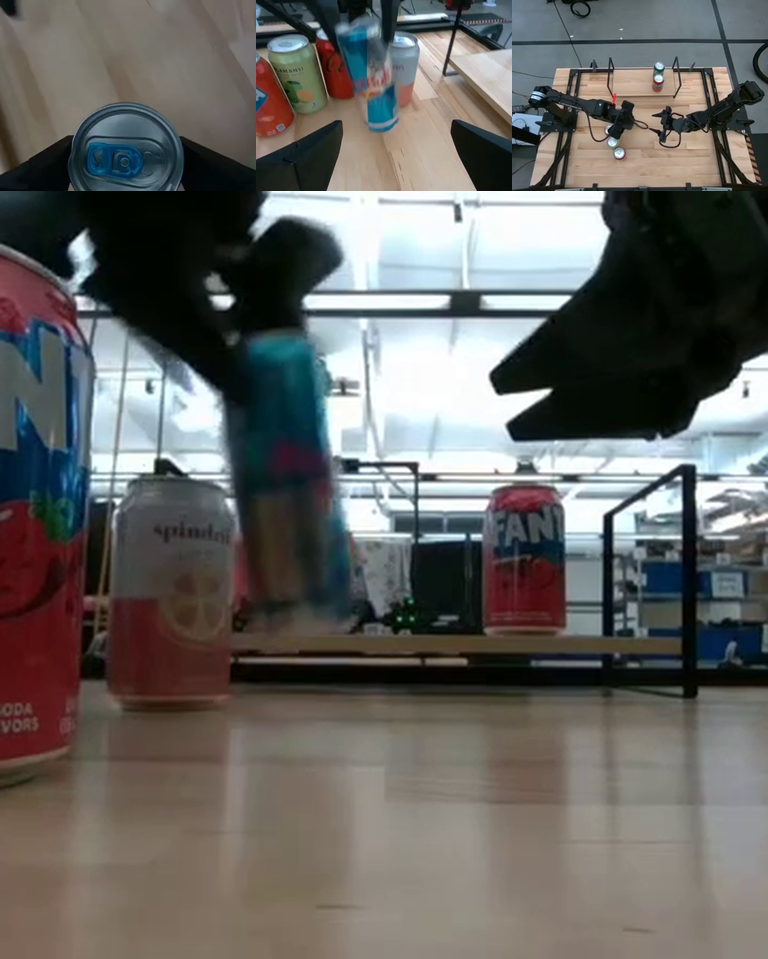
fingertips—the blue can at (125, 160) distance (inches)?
Around 1.0 in to the blue can at (125, 160).

